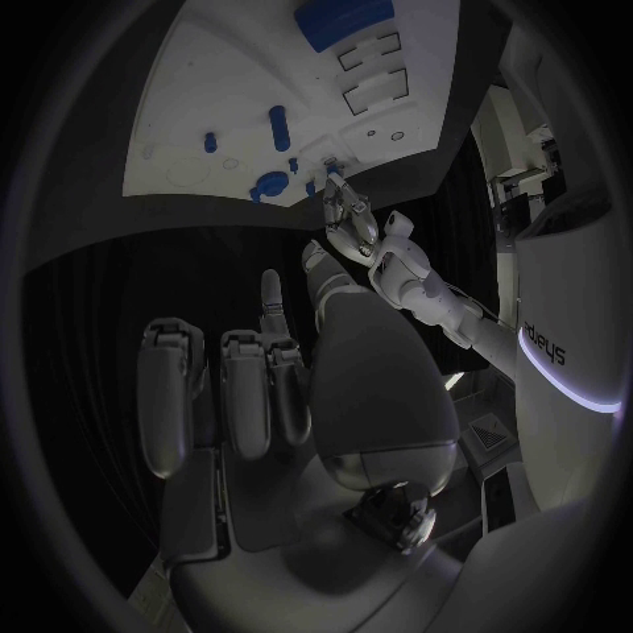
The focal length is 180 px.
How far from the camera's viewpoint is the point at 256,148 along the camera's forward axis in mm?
180

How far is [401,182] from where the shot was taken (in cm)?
42.8

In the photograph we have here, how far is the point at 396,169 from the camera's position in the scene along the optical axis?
0.342 m

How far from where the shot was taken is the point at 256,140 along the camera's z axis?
16.4 centimetres

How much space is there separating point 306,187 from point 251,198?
0.124 metres

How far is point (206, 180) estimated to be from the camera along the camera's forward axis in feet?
0.700

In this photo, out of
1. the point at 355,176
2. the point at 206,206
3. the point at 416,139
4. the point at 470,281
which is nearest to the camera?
the point at 416,139

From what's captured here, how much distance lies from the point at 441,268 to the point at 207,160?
1.321 meters

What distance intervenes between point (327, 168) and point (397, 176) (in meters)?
0.230

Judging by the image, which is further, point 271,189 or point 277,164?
point 271,189

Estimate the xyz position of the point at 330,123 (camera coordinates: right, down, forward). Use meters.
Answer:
(0.023, -0.206, 0.181)

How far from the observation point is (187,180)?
0.191m

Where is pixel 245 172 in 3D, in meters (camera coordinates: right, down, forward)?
(-0.111, -0.188, 0.239)

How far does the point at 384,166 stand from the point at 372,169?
28mm

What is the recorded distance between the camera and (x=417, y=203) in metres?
0.976

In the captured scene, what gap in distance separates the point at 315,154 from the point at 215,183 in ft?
0.558

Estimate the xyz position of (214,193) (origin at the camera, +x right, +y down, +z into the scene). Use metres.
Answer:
(-0.180, -0.178, 0.259)

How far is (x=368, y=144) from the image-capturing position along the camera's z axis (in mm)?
230

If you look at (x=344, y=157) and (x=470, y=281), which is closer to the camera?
(x=344, y=157)

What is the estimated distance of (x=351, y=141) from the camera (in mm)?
218

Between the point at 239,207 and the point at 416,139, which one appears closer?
the point at 416,139

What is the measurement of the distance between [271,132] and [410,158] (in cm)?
31.1

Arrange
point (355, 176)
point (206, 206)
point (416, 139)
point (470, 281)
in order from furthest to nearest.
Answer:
1. point (470, 281)
2. point (355, 176)
3. point (206, 206)
4. point (416, 139)
